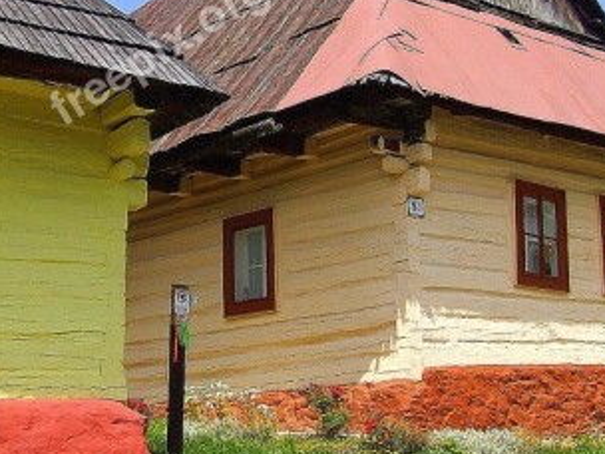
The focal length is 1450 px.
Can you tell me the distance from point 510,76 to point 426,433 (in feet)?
13.6

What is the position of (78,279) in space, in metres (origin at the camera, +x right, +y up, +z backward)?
(-1.81, -0.43, -11.70)

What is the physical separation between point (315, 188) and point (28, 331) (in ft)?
16.0

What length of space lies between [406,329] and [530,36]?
478 centimetres

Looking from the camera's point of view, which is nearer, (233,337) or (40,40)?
(40,40)

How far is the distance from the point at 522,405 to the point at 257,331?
2.96m

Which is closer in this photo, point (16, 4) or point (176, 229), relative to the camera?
point (16, 4)

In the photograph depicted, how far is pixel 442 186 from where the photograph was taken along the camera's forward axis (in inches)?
583

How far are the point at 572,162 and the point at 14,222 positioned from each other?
286 inches

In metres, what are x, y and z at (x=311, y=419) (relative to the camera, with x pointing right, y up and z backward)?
(0.08, -1.93, -14.81)

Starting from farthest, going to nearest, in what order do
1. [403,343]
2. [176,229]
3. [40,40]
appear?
[176,229], [403,343], [40,40]

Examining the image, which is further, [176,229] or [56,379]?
[176,229]

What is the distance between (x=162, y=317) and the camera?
17.5 metres

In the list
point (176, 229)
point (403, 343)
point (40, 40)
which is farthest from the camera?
point (176, 229)

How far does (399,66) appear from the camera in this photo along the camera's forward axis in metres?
13.9

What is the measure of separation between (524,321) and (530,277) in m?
0.48

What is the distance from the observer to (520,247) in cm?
1550

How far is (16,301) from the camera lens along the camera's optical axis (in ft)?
37.1

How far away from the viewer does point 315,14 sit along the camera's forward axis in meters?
16.4

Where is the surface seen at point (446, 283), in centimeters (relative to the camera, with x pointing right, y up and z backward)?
(143, -56, -1459)

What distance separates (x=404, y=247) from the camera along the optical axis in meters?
14.3

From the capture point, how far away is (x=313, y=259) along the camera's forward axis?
50.3 feet

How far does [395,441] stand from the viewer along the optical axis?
43.7 feet
